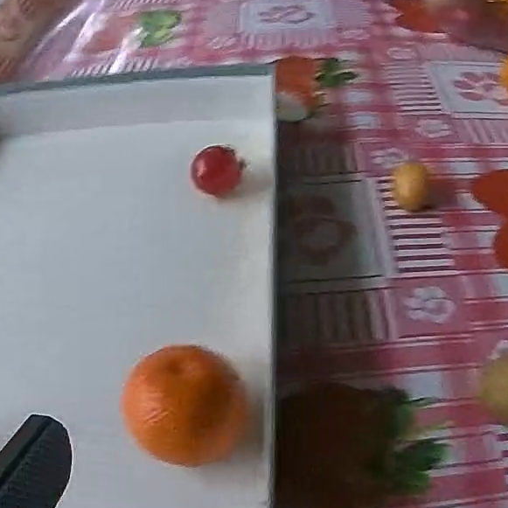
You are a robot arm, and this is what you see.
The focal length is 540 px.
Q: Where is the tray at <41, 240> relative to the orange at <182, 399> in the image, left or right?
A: left
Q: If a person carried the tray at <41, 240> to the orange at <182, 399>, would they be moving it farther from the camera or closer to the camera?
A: closer
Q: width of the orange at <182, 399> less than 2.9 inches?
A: yes
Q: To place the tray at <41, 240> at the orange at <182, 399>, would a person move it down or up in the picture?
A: down
